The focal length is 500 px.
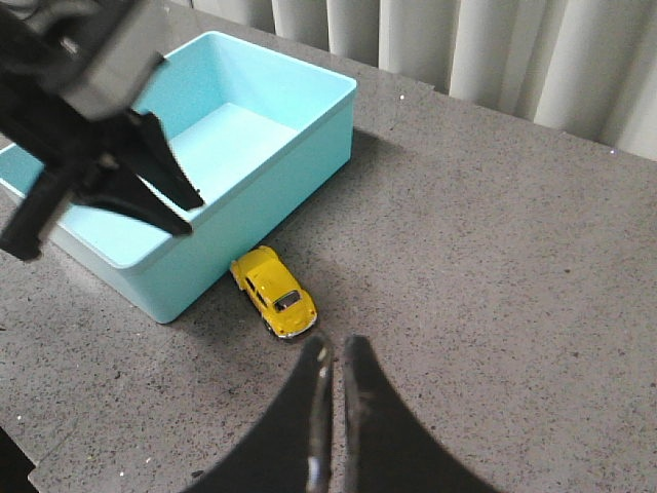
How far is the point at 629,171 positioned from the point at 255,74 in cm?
45.9

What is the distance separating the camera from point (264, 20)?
86.1 cm

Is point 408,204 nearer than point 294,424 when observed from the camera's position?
No

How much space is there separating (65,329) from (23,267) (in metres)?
0.109

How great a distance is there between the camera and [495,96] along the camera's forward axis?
0.682 meters

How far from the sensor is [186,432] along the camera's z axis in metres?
0.407

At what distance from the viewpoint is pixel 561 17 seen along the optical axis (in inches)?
22.02

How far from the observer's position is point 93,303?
50.0 centimetres

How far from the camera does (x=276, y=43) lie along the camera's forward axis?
0.838 metres

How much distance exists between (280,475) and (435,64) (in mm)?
708

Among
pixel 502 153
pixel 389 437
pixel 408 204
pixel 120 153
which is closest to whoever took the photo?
pixel 389 437

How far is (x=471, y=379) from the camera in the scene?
16.60 inches

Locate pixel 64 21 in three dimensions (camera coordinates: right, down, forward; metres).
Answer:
(-0.135, -0.108, 0.254)

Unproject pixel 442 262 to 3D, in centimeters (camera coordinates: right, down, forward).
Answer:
(11.2, 2.7, 50.8)

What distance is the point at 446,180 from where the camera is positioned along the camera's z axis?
0.590 metres

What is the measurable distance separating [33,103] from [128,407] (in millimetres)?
267

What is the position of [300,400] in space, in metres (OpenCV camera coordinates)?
(-0.005, 0.027, 0.082)

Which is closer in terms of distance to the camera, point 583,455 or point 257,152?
point 583,455

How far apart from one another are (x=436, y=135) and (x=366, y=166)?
0.108 m

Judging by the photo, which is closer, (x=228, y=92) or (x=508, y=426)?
(x=508, y=426)

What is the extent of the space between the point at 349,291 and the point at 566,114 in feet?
1.179

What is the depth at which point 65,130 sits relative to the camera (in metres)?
0.277

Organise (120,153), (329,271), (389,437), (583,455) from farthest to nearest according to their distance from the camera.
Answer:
(329,271) → (583,455) → (120,153) → (389,437)
